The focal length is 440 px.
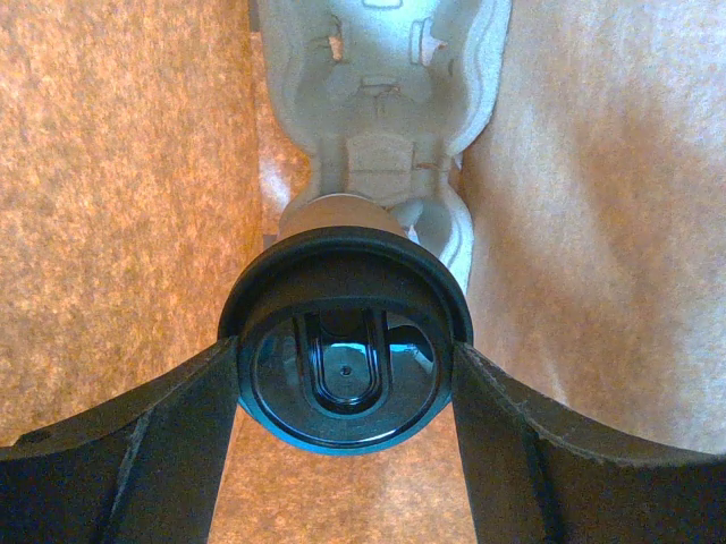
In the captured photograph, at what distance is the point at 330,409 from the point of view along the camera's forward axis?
143 mm

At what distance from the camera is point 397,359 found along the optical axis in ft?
0.464

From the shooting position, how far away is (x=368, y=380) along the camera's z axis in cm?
14.4

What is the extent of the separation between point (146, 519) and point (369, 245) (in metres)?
0.089

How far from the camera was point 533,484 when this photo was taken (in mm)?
74

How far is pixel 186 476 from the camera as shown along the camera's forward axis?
0.099m

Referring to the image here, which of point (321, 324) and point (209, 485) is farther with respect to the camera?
point (321, 324)

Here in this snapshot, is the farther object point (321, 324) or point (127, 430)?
point (321, 324)

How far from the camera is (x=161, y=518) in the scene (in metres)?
0.087

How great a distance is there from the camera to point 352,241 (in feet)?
0.450

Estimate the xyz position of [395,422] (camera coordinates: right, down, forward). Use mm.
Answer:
(8, 49, 147)

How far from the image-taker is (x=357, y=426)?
0.486 ft

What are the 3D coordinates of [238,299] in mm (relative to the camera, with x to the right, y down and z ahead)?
(-42, 8, 140)

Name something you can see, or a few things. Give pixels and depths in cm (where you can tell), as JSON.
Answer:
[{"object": "takeout coffee", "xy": [343, 285], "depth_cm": 12.8}, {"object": "pulp carrier", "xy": [380, 102]}]

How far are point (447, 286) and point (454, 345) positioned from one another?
19 mm

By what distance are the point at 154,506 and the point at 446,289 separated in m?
0.097

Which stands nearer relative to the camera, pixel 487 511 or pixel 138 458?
pixel 138 458

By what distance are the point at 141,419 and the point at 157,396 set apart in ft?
0.040
